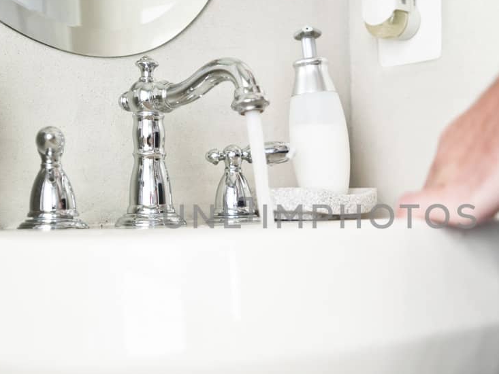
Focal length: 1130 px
| camera range to the white soap bottle at (317, 123) | 105.7cm. |
| the white soap bottle at (317, 123) → the white outlet plate at (426, 9) length | 19.2cm. |
| deeper object, pixel (378, 7) vs pixel (240, 294) | Pixel (378, 7). |
| range to the soap dish at (322, 203) | 100.6cm. |
